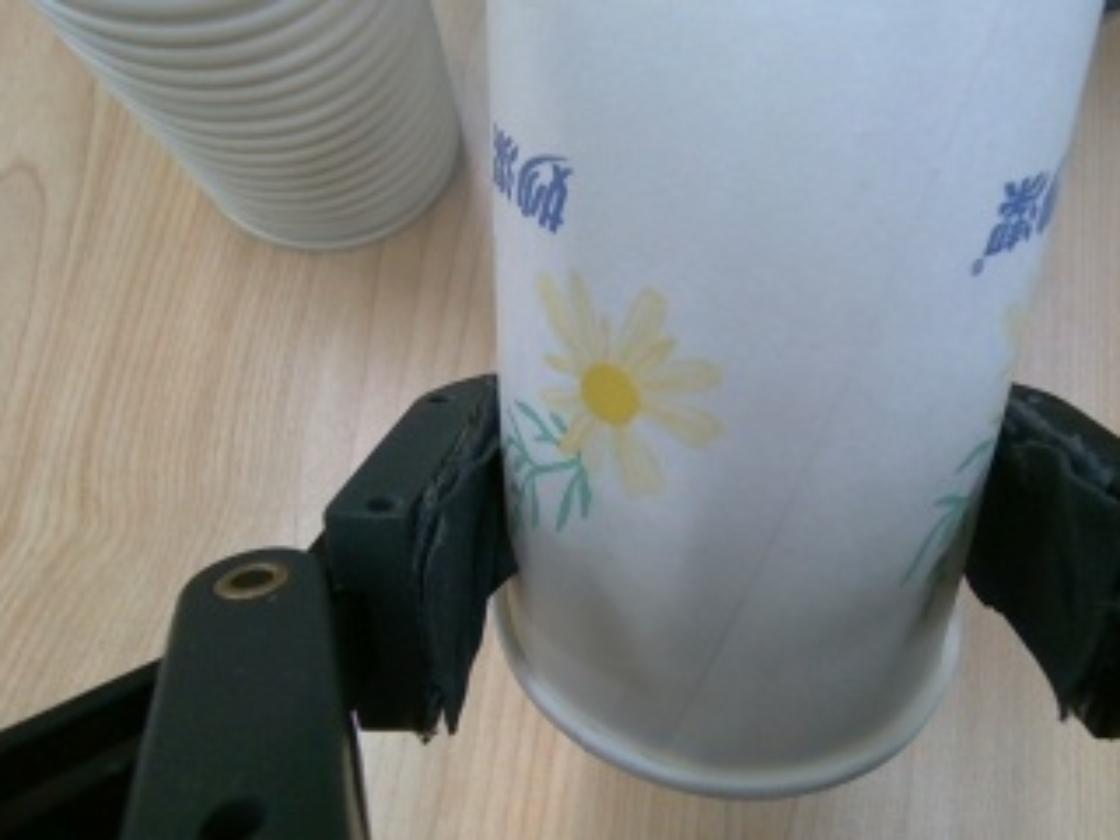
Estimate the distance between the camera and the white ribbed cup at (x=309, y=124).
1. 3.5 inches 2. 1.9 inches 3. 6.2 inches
3.
